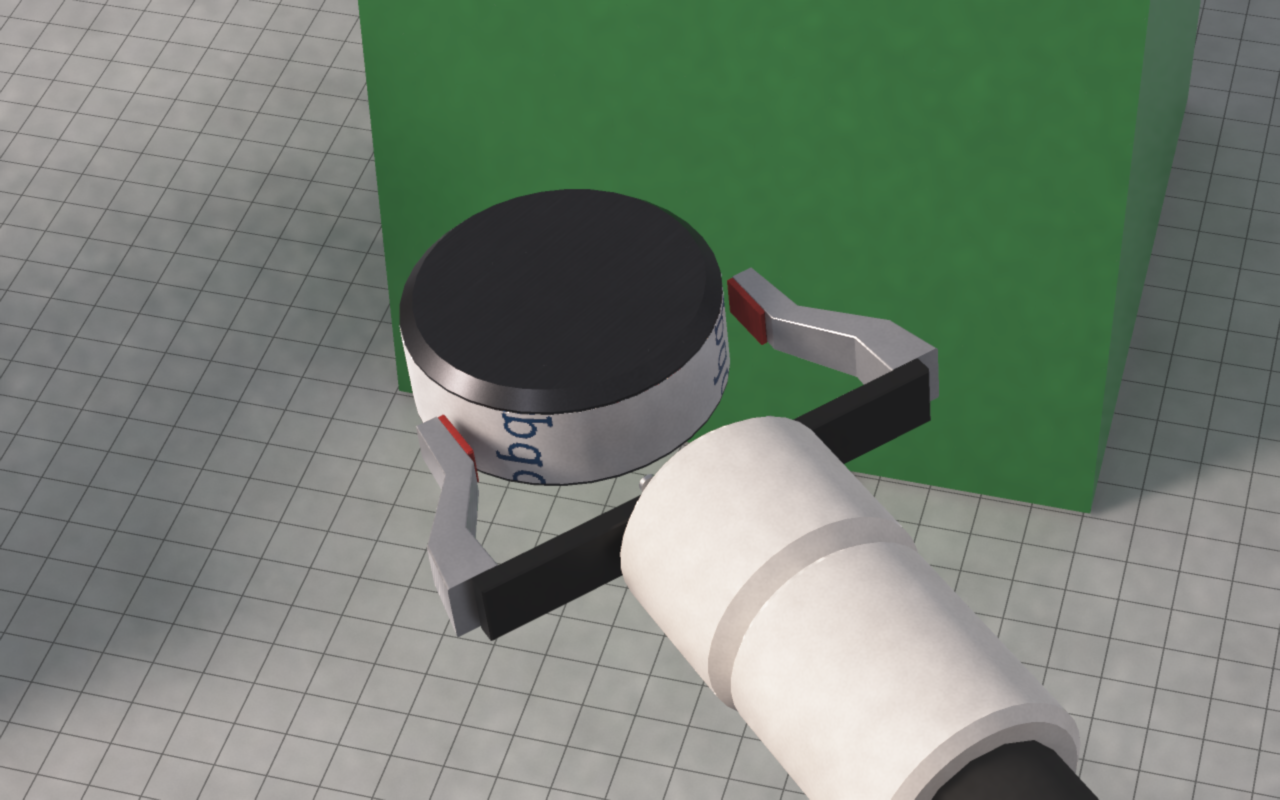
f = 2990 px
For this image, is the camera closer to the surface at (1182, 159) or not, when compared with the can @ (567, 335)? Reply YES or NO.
NO
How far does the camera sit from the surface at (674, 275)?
approx. 0.78 metres
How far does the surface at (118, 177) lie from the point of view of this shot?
approx. 2.05 metres
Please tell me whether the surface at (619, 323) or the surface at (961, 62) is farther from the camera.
the surface at (961, 62)
